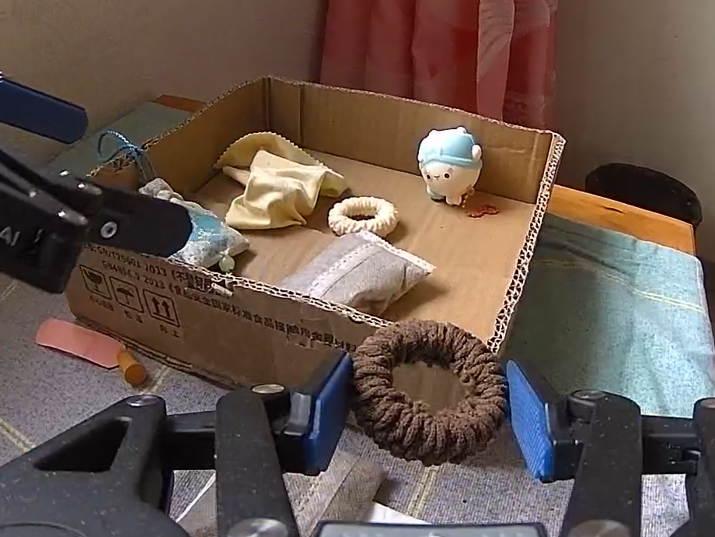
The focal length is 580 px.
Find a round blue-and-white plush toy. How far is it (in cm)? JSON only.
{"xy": [448, 156], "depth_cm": 40.9}
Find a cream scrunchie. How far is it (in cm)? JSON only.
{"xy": [378, 219], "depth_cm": 38.5}
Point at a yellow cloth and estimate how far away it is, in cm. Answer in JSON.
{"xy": [284, 180], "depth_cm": 37.7}
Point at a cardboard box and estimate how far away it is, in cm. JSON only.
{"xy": [223, 328], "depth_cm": 26.1}
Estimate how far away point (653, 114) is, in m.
1.184
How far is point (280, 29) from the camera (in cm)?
79.4
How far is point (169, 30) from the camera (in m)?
0.572
